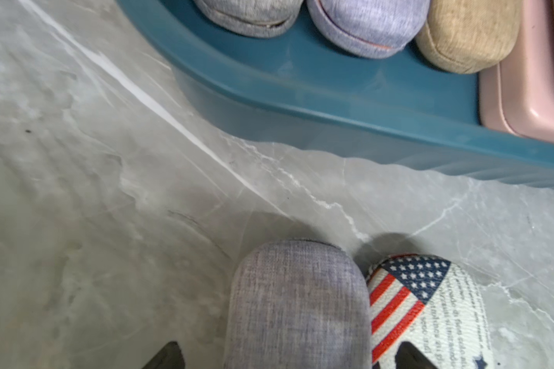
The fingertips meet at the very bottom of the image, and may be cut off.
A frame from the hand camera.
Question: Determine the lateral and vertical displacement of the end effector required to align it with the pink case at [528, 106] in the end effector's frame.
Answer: right: 13.5cm and up: 7.1cm

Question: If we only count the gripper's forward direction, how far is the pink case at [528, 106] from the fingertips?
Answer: 9.3cm

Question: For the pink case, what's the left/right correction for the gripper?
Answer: right: 13.5cm

